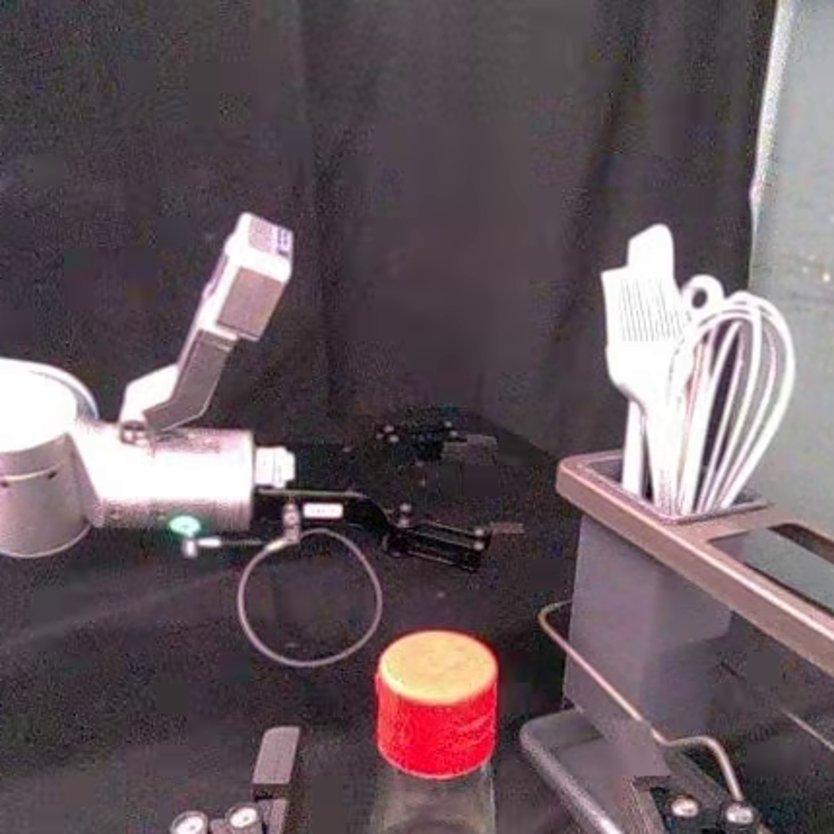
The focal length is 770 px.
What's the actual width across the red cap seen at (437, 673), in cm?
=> 2.8
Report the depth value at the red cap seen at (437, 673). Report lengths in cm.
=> 18.2
